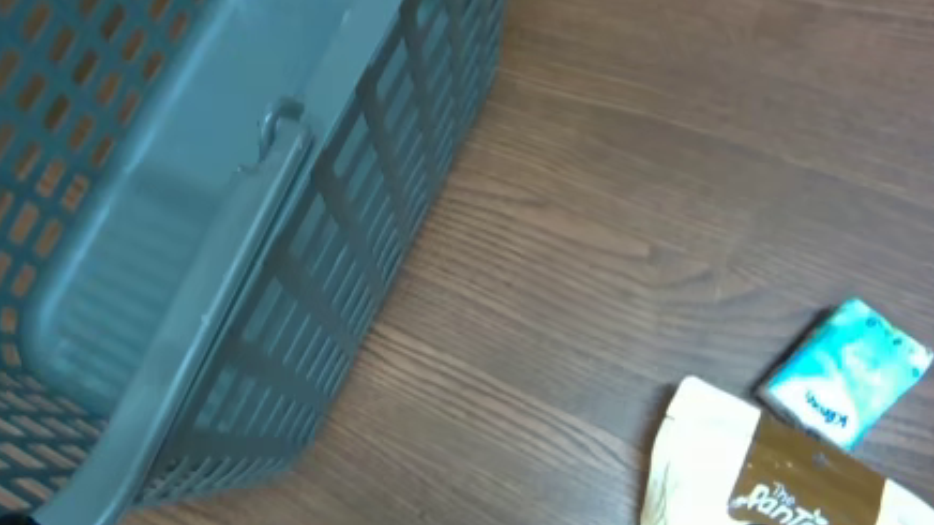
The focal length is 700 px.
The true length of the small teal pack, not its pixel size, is 2.9 inches.
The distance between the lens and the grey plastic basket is 18.5 inches.
